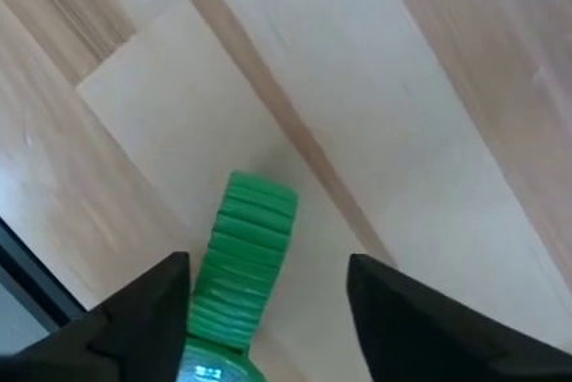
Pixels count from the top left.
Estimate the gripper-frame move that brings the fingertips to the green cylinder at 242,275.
0.3 in left, then 0.1 in down, then 0.1 in forward
